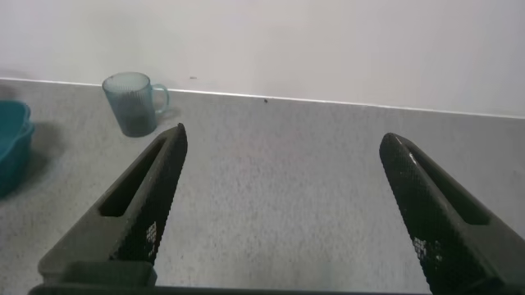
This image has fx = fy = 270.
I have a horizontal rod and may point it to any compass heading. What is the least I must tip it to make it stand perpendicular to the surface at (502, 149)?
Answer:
about 90°
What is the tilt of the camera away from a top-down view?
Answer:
about 49°
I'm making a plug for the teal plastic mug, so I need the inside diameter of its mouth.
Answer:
about 3 inches
